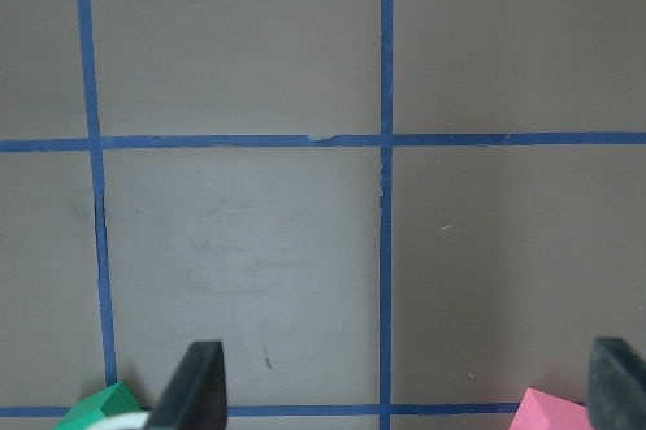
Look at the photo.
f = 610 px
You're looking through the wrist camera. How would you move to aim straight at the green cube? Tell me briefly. Approximately 8.8 inches to the left and 7.6 inches down.
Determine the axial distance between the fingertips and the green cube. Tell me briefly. 12.2 inches ahead.
